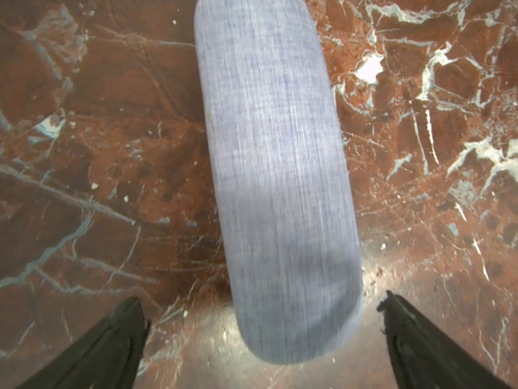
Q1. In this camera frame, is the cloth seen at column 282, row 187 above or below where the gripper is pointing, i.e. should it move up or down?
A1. up

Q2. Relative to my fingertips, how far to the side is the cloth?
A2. right 7 mm

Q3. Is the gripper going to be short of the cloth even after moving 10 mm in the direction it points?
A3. yes

